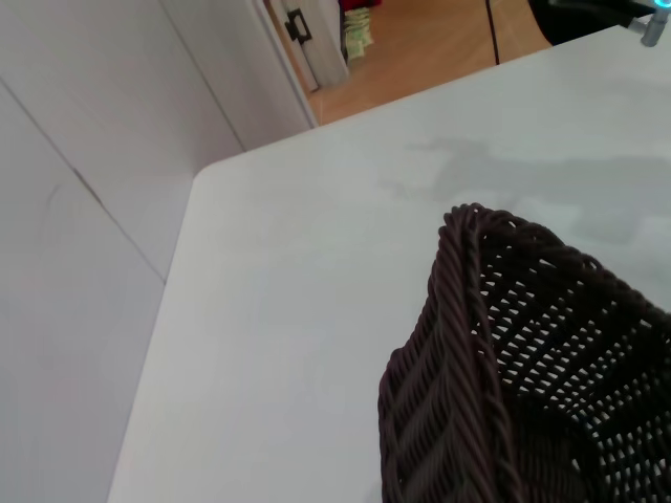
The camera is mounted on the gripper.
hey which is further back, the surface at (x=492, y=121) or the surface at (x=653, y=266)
surface at (x=492, y=121)
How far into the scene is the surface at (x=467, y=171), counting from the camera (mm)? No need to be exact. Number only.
646
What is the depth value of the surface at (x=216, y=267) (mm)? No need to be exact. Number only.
712
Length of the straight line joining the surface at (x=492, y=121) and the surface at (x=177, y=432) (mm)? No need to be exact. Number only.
446
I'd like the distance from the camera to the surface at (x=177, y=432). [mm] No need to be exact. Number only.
570
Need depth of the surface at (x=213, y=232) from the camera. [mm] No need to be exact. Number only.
763
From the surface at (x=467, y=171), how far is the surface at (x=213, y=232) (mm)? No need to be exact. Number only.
307
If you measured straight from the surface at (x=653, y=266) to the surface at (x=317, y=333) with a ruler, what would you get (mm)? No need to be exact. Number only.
279
